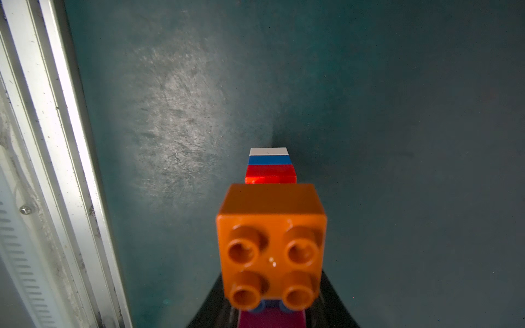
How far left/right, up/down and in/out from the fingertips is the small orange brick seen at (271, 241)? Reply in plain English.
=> 0.1 inches to the right, 1.6 inches up and 0.8 inches back to get there.
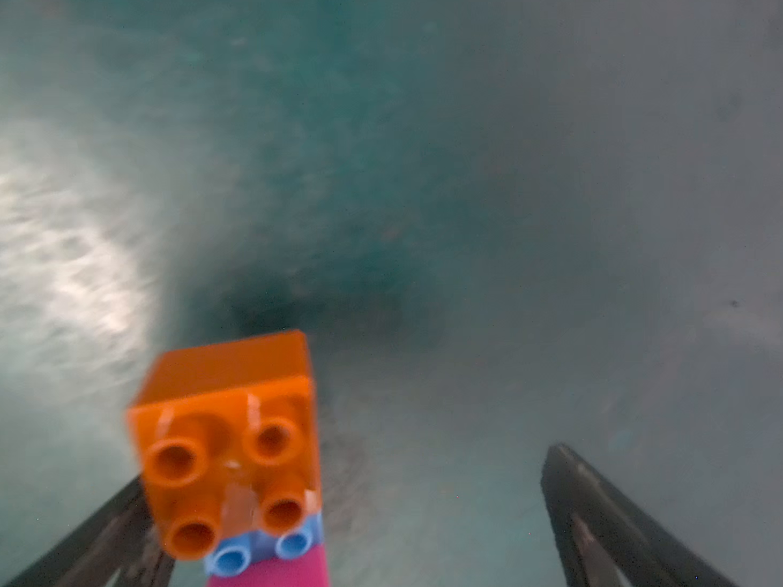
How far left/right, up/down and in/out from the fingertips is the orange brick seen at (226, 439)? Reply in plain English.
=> 1.0 inches to the left, 1.1 inches up and 0.6 inches back to get there.
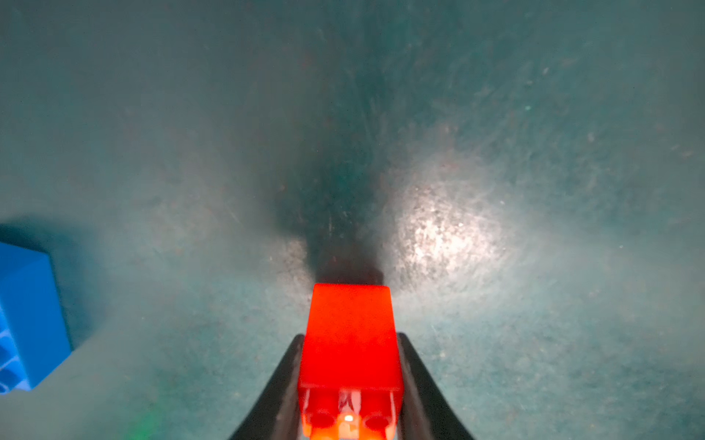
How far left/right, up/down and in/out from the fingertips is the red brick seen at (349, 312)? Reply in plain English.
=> 0.0 inches to the left, 0.6 inches up and 0.2 inches forward to get there.
